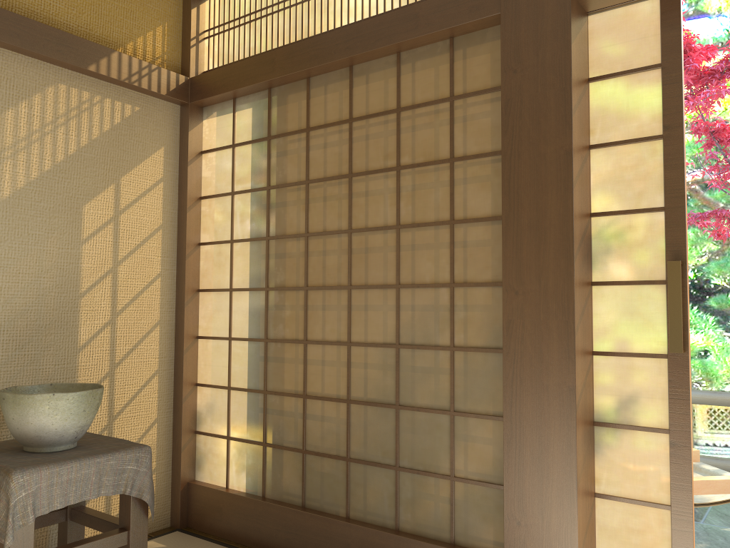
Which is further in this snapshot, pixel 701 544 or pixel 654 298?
pixel 701 544

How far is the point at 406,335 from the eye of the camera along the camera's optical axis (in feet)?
8.57

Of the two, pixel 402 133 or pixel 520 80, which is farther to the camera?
pixel 402 133

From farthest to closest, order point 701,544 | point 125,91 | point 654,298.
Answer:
1. point 701,544
2. point 125,91
3. point 654,298

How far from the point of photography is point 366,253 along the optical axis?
275cm

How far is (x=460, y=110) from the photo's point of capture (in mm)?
2520

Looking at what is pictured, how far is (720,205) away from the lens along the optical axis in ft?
24.2

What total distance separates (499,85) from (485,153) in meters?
0.27

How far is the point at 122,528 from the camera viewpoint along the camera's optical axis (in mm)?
2410

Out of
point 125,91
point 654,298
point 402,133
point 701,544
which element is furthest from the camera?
point 701,544

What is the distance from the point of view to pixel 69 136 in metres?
2.91

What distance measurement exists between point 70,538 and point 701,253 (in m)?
7.19

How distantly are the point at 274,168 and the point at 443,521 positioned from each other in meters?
1.79

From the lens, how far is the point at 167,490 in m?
3.28

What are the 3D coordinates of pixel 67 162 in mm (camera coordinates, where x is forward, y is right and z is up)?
(2902, -1366, 512)

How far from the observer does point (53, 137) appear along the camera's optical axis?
285cm

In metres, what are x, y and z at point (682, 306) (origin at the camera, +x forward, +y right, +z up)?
(2.10, 1.06, -0.11)

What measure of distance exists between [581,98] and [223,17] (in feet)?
6.74

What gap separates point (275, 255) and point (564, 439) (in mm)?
1599

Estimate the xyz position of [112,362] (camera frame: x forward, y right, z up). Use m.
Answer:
(3.06, -1.22, -0.43)

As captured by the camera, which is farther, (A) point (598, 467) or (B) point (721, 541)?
(B) point (721, 541)

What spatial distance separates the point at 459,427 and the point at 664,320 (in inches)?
33.1

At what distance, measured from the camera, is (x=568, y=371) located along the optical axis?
2.12 m
